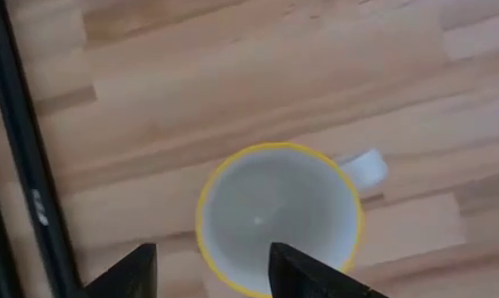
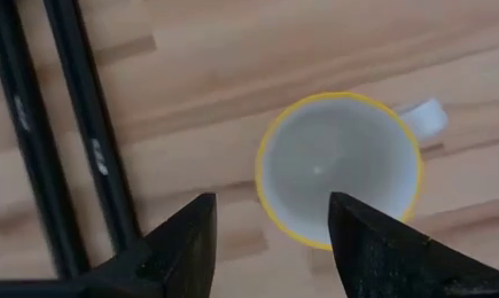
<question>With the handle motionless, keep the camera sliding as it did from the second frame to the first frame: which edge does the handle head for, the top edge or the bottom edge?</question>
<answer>the bottom edge</answer>
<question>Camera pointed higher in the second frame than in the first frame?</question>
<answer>no</answer>
